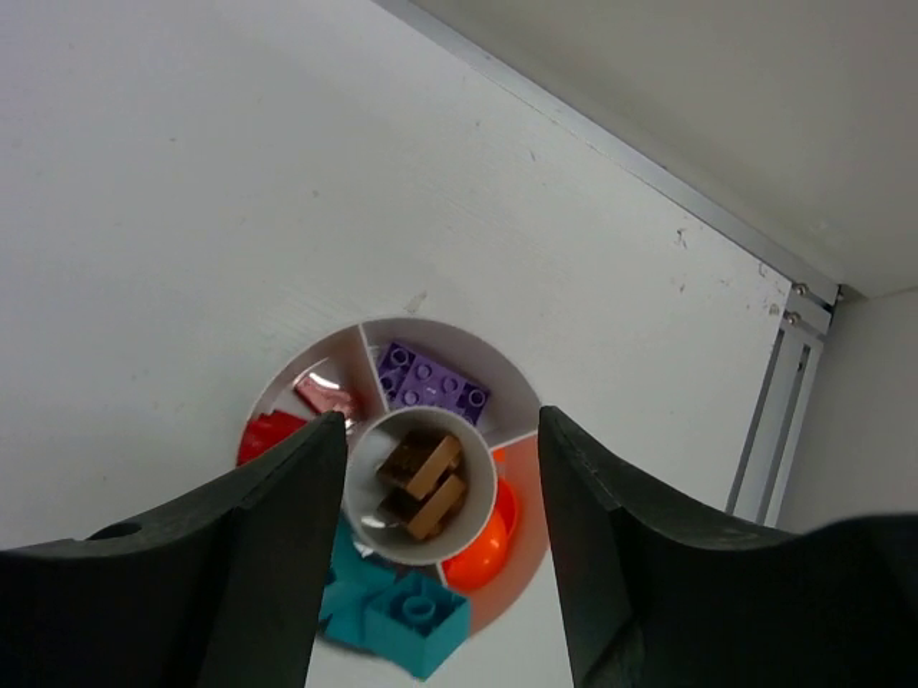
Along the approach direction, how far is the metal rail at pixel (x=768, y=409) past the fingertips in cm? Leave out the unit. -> 16.9
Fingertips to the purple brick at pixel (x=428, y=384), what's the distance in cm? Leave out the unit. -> 13.5
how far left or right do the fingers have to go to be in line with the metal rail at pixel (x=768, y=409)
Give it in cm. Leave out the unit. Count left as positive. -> -25.0
